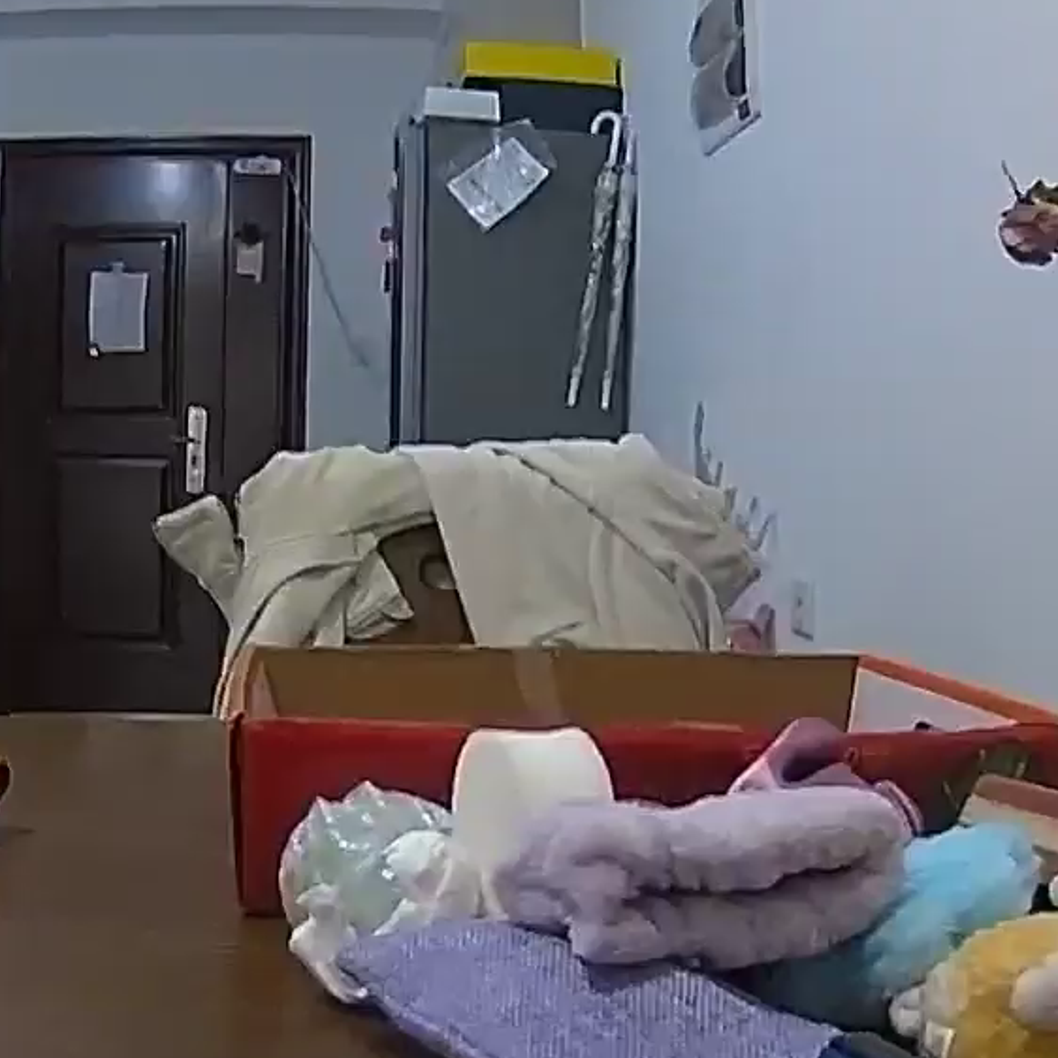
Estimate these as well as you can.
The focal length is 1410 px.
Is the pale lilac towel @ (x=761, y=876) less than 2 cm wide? Nope
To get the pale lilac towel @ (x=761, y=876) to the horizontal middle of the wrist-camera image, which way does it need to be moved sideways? Left
